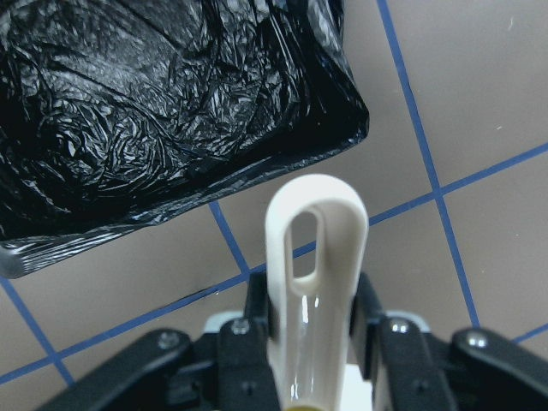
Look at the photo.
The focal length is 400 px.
camera proximity the surface at (135,72) vs the surface at (521,144) = surface at (135,72)
Euclidean distance the surface at (467,142) to the surface at (350,93) (inches) = 7
lens-to-surface at (195,174) distance (inches) = 17
